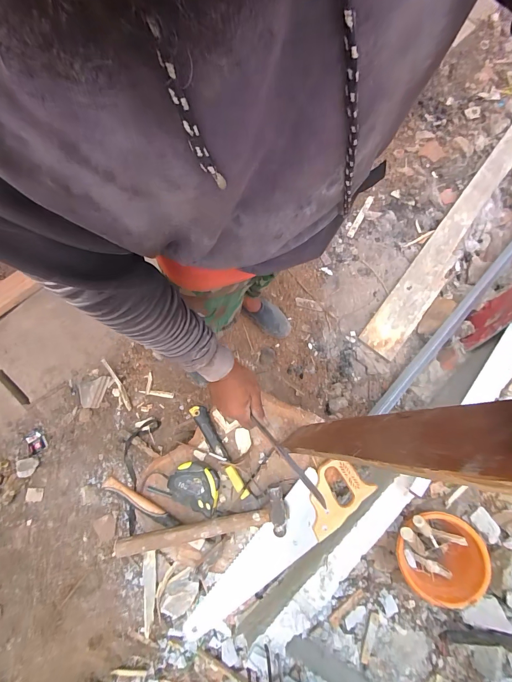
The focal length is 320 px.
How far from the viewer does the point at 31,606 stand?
1.084m

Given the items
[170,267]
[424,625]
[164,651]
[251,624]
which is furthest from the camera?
[164,651]

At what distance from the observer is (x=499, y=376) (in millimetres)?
1111

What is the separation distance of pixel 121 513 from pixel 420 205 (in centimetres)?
182.1

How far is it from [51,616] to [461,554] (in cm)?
139.6

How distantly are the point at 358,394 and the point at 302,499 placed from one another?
0.713 m

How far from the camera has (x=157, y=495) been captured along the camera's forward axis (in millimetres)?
698

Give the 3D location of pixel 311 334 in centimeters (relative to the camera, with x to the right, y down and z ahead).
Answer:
(23.0, -2.9, 134.0)

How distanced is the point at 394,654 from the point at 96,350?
1.548 metres

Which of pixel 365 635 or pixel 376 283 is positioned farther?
pixel 376 283

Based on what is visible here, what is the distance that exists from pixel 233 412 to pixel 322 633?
1.012m

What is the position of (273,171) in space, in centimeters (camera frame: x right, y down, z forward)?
(1.5, -13.8, 26.1)

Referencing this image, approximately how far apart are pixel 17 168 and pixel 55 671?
1.599m

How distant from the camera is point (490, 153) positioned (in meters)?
1.516

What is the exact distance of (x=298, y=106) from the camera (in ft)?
0.698

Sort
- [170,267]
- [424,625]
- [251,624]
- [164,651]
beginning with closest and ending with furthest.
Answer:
[170,267] < [251,624] < [424,625] < [164,651]

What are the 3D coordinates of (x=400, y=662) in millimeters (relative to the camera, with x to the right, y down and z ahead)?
(475, 1061, 1056)

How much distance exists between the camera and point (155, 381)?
4.297 ft

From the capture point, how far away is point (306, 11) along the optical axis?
15.8 cm

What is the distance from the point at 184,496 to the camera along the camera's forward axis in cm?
65.0

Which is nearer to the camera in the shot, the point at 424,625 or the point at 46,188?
the point at 46,188

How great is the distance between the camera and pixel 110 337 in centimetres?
137.8
